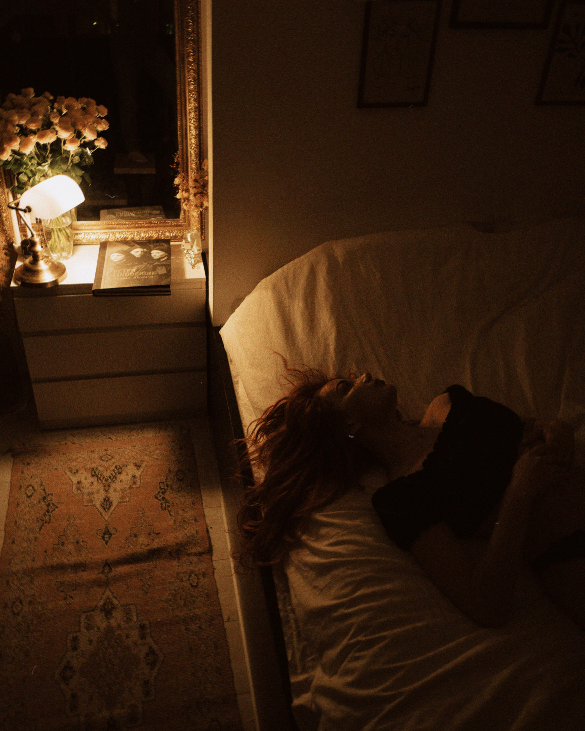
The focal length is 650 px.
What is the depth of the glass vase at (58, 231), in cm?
240.6
